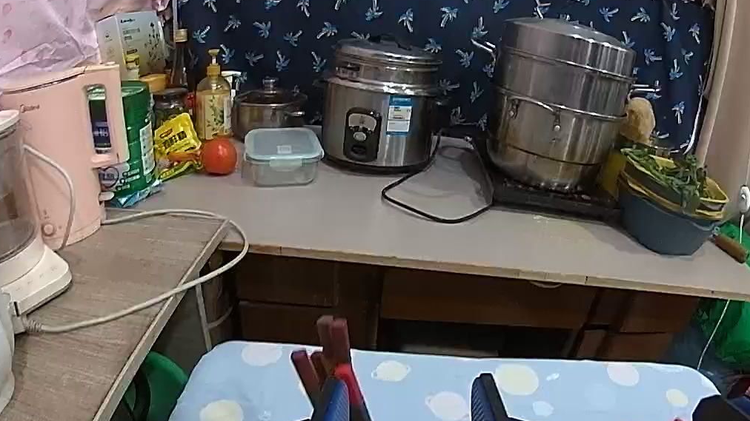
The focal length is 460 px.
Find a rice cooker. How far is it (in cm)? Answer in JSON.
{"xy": [384, 83], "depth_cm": 83.6}
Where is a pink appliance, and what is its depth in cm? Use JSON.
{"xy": [55, 103], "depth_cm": 44.1}
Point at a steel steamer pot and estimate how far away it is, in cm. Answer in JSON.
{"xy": [561, 76], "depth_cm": 74.2}
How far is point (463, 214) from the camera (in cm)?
82.4
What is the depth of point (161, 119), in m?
0.84
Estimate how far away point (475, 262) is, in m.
0.69
